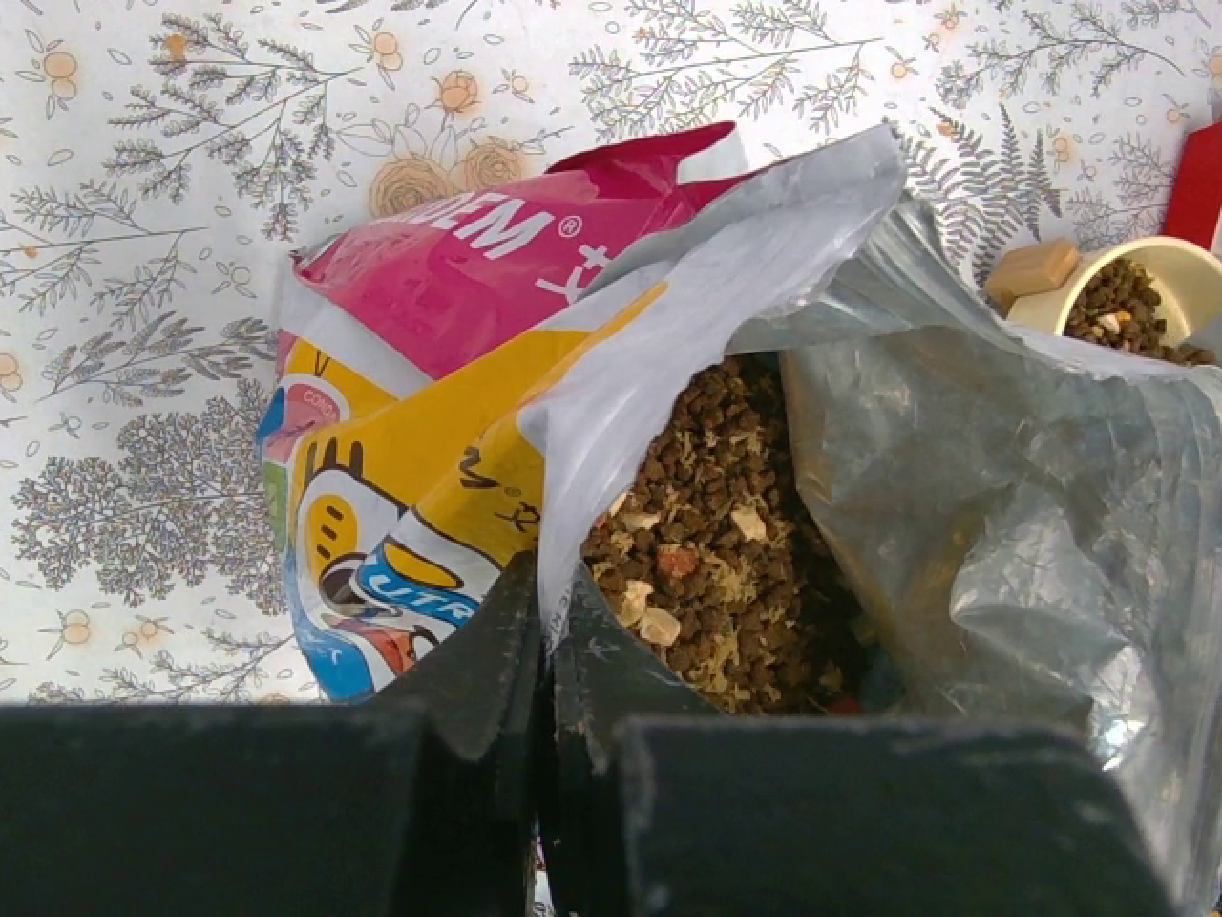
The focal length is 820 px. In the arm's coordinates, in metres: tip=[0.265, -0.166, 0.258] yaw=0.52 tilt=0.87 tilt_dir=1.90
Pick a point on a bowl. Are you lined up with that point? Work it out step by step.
Bowl: at (1194, 281)
Spot straight below the gripper: (441, 493)
Gap right in the picture ~ 0.382 m
Gap up in the picture ~ 0.111 m
Picture right, in the arm's axes = (cos(yaw), sin(yaw)) = (cos(0.52), sin(0.52)) = (0.868, 0.497)
Picture up, in the arm's axes = (-sin(yaw), cos(yaw)) = (-0.497, 0.868)
Move = gap right * picture right + gap up * picture up = 0.382 * (0.868, 0.497) + 0.111 * (-0.497, 0.868) = (0.276, 0.286) m
New position = tip + move = (0.265, -0.166) + (0.276, 0.286) = (0.541, 0.120) m
Length of the move = sqrt(0.276**2 + 0.286**2) = 0.397 m
Lined up (within 0.02 m)? 0.397 >= 0.02, so no
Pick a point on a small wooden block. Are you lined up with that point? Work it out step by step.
Small wooden block: at (1030, 272)
Spot straight below the gripper: (441, 493)
Gap right in the picture ~ 0.291 m
Gap up in the picture ~ 0.112 m
Picture right, in the arm's axes = (cos(yaw), sin(yaw)) = (cos(0.52), sin(0.52)) = (0.868, 0.497)
Picture up, in the arm's axes = (-sin(yaw), cos(yaw)) = (-0.497, 0.868)
Move = gap right * picture right + gap up * picture up = 0.291 * (0.868, 0.497) + 0.112 * (-0.497, 0.868) = (0.197, 0.242) m
New position = tip + move = (0.265, -0.166) + (0.197, 0.242) = (0.462, 0.076) m
Length of the move = sqrt(0.197**2 + 0.242**2) = 0.312 m
Lined up (within 0.02 m)? 0.312 >= 0.02, so no
